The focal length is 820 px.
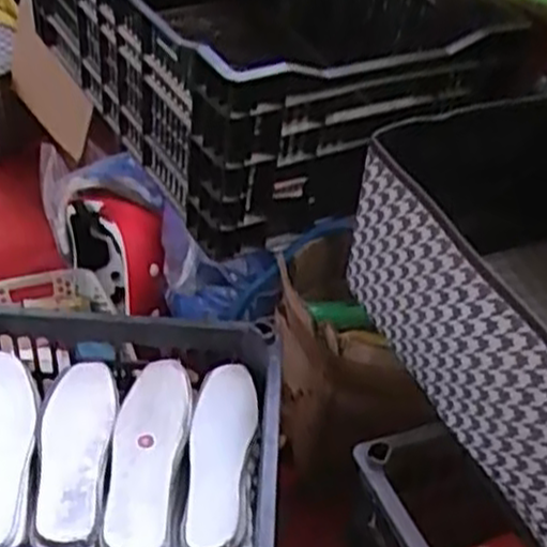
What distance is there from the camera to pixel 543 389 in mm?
595

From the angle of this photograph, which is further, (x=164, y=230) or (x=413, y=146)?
(x=164, y=230)

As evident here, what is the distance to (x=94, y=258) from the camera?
4.291 feet

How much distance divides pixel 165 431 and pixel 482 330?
13.42 inches

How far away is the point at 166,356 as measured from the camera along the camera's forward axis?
34.89 inches

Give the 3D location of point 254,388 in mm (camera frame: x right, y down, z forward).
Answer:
(-20, 118, 837)

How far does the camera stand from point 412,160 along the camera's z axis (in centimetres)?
78.5

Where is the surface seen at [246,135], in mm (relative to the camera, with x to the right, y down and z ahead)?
(-27, -137, 842)

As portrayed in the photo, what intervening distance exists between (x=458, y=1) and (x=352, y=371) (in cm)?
51.2

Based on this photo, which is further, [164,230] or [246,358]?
[164,230]

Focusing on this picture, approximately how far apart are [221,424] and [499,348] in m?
0.304

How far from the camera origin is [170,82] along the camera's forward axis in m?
1.008

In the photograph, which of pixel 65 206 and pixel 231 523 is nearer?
pixel 231 523

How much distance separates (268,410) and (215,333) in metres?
0.122

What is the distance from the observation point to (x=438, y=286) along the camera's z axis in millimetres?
697

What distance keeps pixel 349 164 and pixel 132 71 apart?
0.314 metres

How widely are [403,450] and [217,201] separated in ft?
1.056

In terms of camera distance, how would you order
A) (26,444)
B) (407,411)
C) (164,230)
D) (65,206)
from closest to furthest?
(26,444)
(407,411)
(164,230)
(65,206)

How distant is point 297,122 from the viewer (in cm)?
85.9

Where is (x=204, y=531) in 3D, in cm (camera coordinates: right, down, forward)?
(-6.0, 22.7, 70.6)

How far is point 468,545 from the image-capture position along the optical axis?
2.863 feet

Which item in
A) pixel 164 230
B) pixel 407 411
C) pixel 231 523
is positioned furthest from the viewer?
pixel 164 230

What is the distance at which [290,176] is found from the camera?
0.913m
